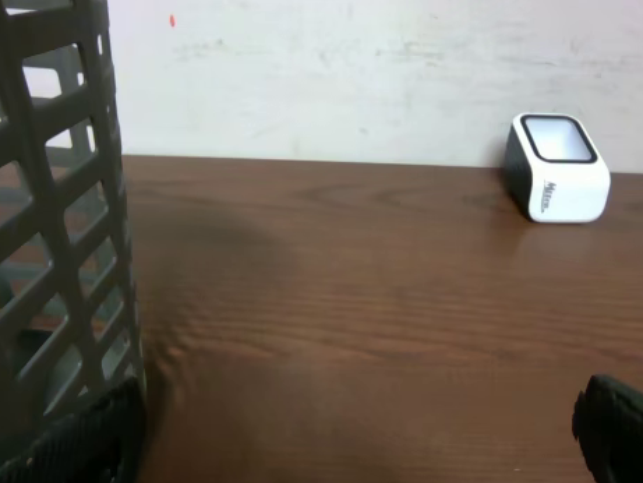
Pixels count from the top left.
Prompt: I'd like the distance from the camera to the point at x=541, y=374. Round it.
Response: Its depth is about 12 in.

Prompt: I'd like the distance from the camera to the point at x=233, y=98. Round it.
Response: Its depth is about 22 in.

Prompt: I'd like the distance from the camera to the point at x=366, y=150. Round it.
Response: Its depth is about 23 in.

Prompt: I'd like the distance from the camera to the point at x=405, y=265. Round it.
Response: Its depth is about 16 in.

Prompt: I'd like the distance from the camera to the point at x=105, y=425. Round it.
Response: Its depth is about 3 in.

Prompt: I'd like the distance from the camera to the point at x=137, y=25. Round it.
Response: Its depth is about 21 in.

